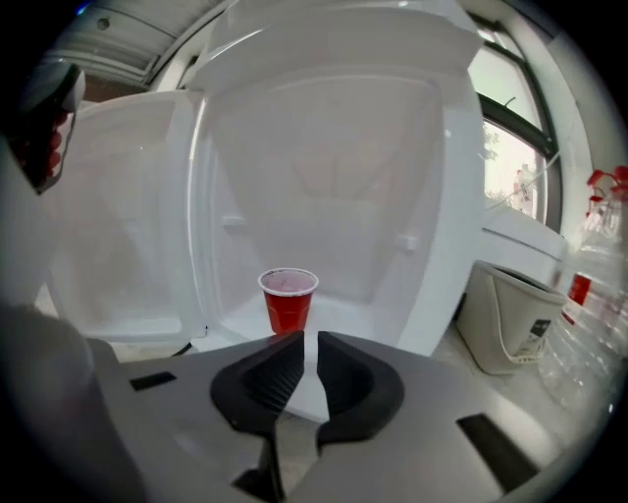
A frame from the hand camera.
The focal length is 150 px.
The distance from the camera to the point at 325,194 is 250 mm.
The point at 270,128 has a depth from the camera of 228 mm.
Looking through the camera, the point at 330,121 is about 213 mm away.
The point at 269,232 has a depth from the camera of 281 mm.
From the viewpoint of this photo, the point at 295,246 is 281 mm away.
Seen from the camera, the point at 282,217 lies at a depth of 269 mm.
